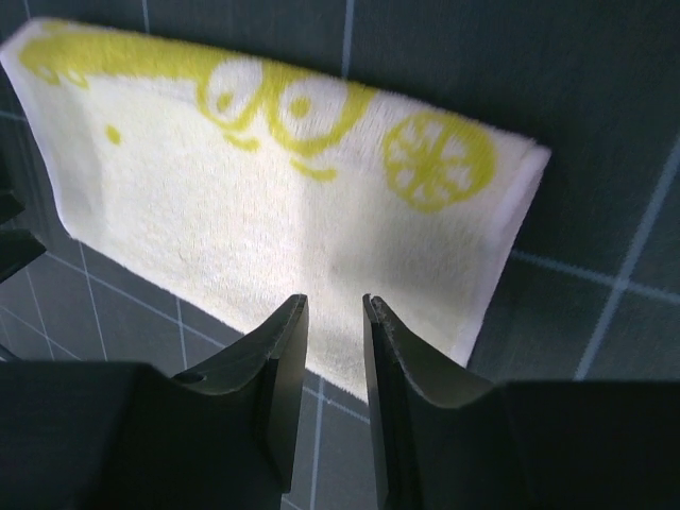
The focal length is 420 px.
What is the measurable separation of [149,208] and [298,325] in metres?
0.13

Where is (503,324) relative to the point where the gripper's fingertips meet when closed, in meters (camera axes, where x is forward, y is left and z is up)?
(0.005, -0.063, -0.008)

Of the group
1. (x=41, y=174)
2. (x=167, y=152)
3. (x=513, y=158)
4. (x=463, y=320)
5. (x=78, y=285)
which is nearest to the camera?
(x=513, y=158)

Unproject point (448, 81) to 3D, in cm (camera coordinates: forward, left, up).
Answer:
(13.5, -3.5, 5.6)

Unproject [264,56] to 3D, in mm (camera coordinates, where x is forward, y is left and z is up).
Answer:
(168, 32, 80)

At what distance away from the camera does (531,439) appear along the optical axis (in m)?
0.03

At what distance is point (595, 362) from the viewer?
5.58 inches

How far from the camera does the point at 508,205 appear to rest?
0.377 feet

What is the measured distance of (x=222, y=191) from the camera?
175 millimetres

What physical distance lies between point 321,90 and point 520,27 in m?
0.06

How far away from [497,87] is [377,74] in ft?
0.14

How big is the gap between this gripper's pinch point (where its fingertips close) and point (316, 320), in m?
0.03

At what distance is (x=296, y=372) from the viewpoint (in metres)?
0.11

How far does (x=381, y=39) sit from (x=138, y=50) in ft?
0.32

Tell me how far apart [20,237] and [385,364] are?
7.69 inches

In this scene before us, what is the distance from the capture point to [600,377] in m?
0.14

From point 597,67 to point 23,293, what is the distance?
0.49m

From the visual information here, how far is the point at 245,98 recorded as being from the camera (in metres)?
0.15

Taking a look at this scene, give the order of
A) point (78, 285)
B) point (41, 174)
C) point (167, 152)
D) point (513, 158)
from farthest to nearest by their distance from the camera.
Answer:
point (78, 285)
point (41, 174)
point (167, 152)
point (513, 158)

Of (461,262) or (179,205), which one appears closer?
(461,262)

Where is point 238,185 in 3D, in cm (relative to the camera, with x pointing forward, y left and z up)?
(16.8, 4.2, 2.8)

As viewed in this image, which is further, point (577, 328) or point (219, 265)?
point (219, 265)

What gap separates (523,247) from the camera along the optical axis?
0.14m

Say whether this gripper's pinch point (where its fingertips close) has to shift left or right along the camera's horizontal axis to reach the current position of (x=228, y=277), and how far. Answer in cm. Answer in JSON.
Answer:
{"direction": "left", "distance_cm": 5.0}

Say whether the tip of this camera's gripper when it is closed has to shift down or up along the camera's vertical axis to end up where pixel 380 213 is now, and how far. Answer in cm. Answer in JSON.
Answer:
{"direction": "up", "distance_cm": 3.2}

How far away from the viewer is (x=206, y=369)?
7.9cm
